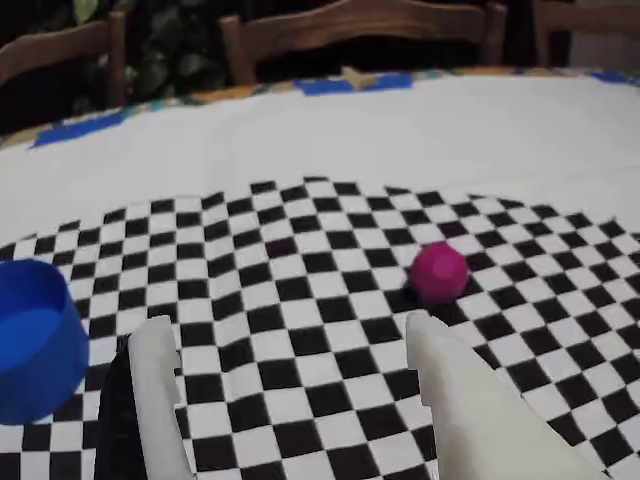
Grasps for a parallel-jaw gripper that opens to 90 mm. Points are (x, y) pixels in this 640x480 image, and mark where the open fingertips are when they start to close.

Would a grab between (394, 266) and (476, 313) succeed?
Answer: Yes

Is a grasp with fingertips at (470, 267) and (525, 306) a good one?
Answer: No

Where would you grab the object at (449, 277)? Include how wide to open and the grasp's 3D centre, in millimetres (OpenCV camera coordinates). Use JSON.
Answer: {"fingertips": [[390, 279], [484, 292]], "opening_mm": 55, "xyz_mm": [45, 29, 315]}

